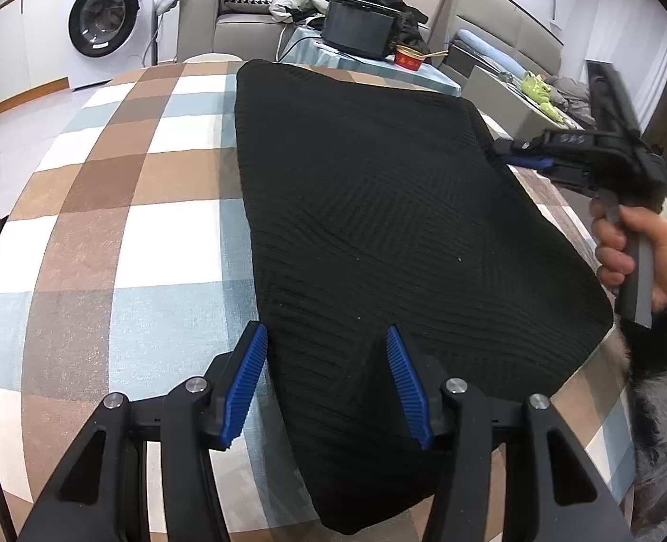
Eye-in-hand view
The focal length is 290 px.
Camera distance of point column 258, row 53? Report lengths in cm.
approximately 116cm
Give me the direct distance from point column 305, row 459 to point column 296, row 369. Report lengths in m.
approximately 0.04m
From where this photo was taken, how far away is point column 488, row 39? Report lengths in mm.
approximately 1923mm
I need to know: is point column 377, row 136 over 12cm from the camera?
yep
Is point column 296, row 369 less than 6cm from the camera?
nope
